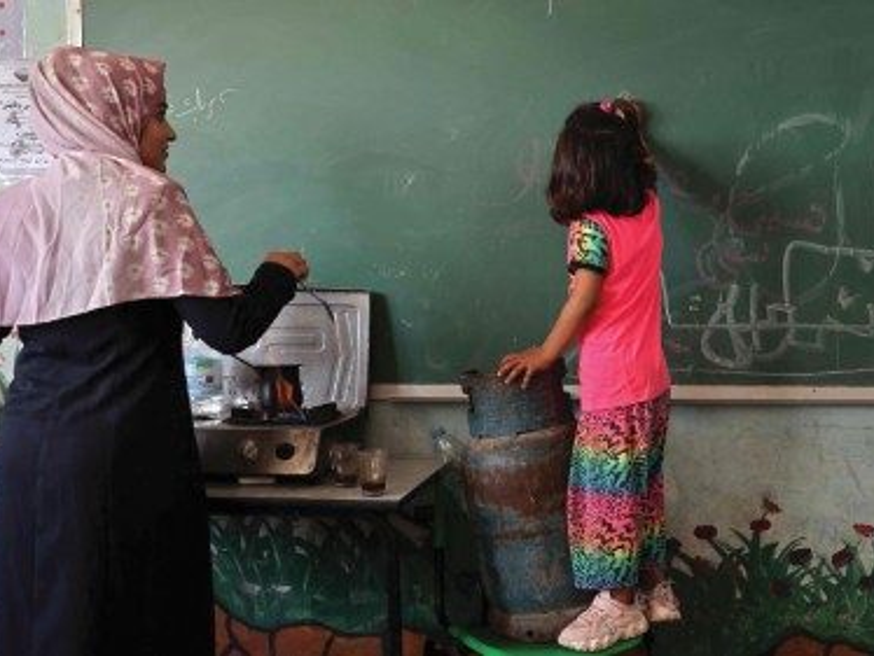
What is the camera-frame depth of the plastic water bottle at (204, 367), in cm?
286.7
